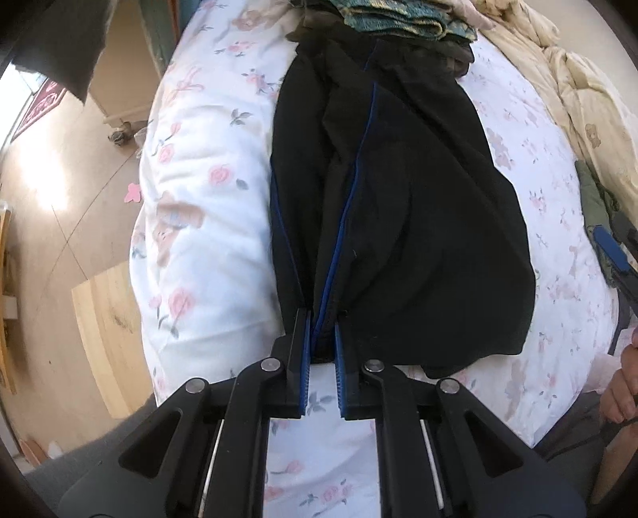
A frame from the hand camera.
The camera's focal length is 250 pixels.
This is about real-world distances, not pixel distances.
> Say how far the spot at pixel column 359, row 321 is from the spot at pixel column 300, row 422.
84 millimetres
> So which is further, the spot at pixel column 300, row 422 or the spot at pixel column 482, row 406?
the spot at pixel column 300, row 422
> Where along the depth axis is the spot at pixel column 373, row 91, counting from the camera?
188 millimetres
> Estimate how far from the lens the spot at pixel column 354, row 259 is.
154 millimetres
> the depth at the spot at pixel column 324, row 218?
157 millimetres
